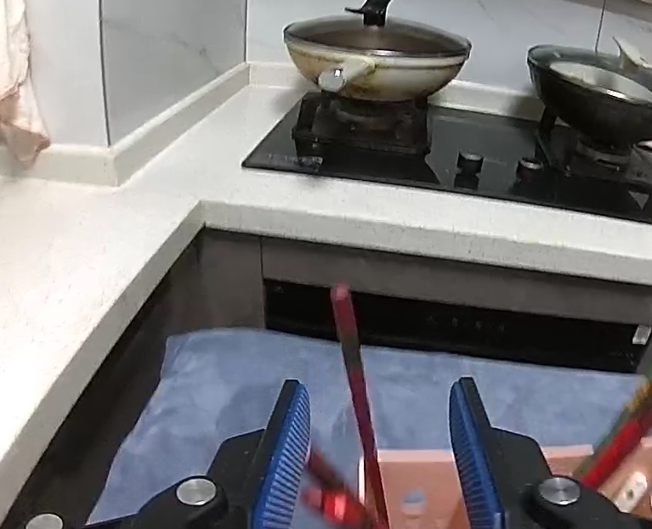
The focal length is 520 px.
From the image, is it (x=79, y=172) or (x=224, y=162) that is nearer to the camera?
(x=79, y=172)

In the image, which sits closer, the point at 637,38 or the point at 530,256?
the point at 530,256

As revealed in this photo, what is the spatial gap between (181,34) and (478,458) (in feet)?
2.906

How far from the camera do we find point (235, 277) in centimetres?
74.8

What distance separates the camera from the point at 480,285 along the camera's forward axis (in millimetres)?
679

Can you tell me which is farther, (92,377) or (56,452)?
(92,377)

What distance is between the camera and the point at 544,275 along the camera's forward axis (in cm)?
65.4

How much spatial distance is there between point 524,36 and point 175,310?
2.950 ft

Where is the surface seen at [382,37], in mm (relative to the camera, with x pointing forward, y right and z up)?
(782, 86, 365)

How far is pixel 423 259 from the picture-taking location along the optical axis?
2.209ft

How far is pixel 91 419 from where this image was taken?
0.462 metres

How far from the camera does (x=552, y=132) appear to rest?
905 millimetres

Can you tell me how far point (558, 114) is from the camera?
2.649ft

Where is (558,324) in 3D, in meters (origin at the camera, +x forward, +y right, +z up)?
(0.697, 0.332, -0.088)

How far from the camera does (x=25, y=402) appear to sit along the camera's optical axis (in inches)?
14.53

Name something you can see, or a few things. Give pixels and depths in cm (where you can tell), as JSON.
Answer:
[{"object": "upright red chopstick", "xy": [361, 409]}, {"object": "stove", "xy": [485, 163], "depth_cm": 81.1}]

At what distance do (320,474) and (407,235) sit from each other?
507 millimetres

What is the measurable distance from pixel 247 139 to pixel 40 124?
350mm
